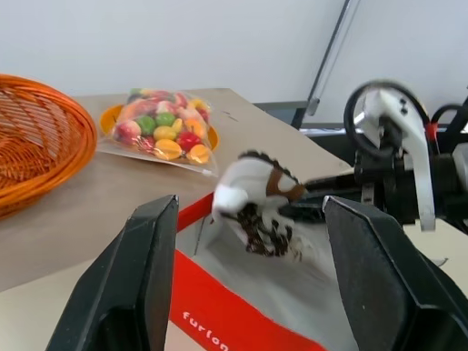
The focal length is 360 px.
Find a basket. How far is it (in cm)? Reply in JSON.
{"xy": [11, 137], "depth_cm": 43.6}
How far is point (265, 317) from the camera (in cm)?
24.4
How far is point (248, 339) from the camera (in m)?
0.257
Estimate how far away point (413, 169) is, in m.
0.235
